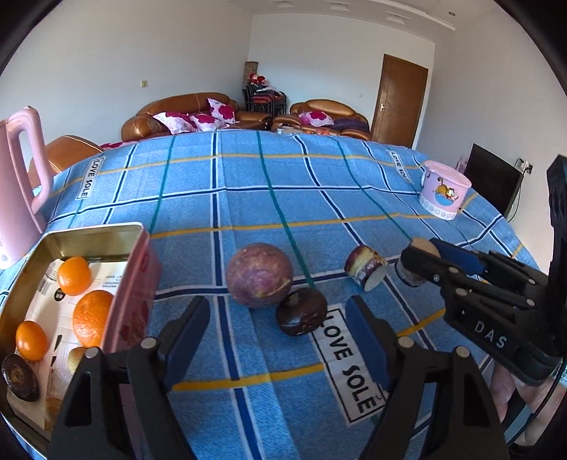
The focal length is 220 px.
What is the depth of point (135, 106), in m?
1.71
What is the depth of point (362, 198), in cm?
31.1
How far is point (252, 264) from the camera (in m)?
0.14
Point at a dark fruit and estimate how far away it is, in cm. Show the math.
Location: (301, 315)
Opposite edges: (280, 329), (323, 295)
Span in the image = √((323 - 280)² + (329 - 295)²) = 55 px
Real span ≈ 3.6 cm
Distance = focal length × real span / span in the image = 220 × 3.6 / 55 = 14.4 cm
